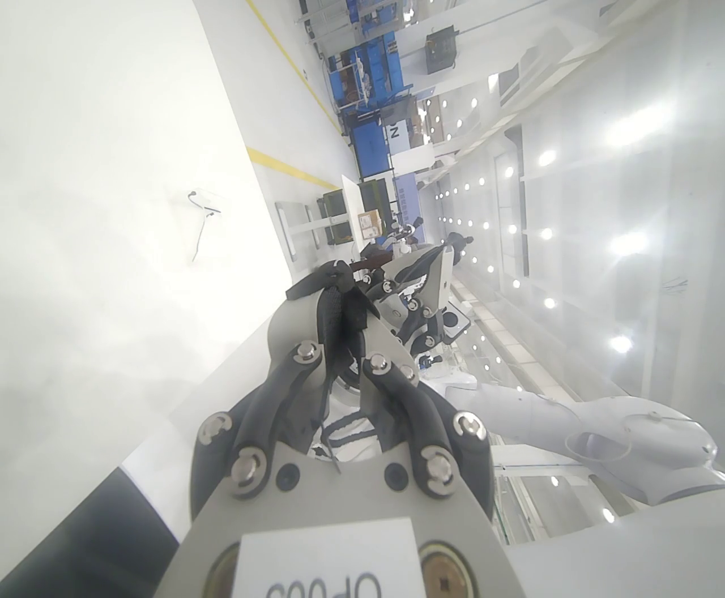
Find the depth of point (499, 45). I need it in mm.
Approx. 4381 millimeters
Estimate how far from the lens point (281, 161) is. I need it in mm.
Approx. 2315 millimeters
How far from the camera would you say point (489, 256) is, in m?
Approx. 6.419 meters
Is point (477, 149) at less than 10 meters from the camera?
Yes
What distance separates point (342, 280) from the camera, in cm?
Approx. 13.1 centimeters
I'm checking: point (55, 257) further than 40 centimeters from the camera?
No
